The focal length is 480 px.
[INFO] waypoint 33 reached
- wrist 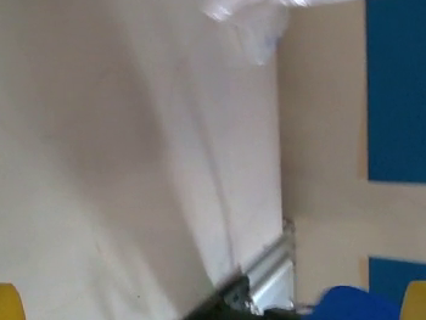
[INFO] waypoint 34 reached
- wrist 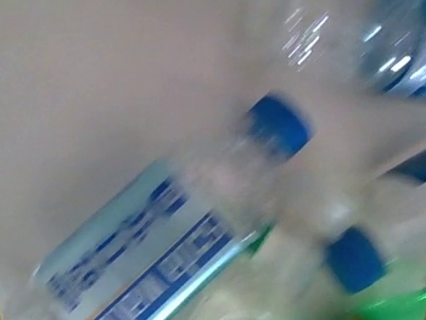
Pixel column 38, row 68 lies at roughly 24.2 centimetres from the camera.
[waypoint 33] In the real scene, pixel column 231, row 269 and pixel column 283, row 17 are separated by 36.1 centimetres, point to point.
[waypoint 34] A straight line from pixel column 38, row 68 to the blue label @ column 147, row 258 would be 11.5 centimetres long.
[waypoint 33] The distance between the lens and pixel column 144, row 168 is 45.6 centimetres.
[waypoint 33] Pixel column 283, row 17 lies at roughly 68.6 centimetres from the camera.
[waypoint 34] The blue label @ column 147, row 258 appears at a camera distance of 20.4 centimetres.
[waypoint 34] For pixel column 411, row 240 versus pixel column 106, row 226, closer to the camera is pixel column 106, row 226.
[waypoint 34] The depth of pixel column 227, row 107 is 26.6 centimetres.
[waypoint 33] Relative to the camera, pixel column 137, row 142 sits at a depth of 44.5 centimetres.
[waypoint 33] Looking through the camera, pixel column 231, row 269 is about 63.4 centimetres away.
